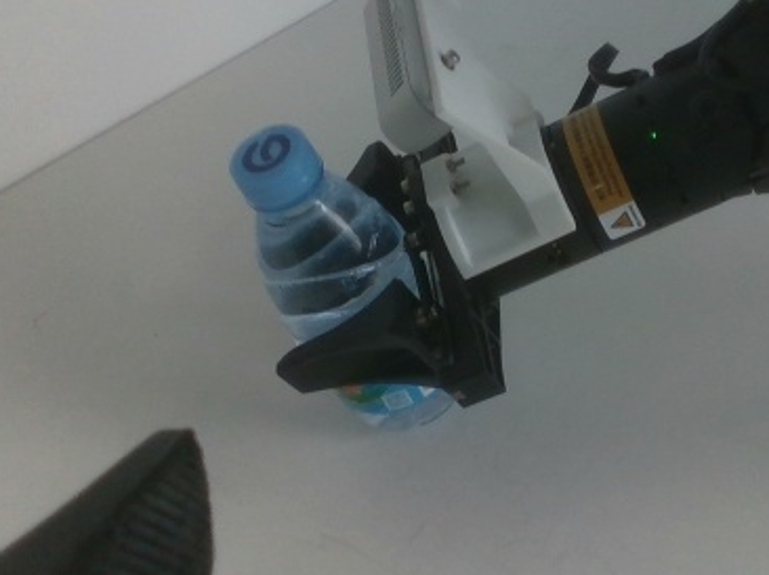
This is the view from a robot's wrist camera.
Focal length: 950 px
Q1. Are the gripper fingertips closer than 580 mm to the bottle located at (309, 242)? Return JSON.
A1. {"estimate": true}

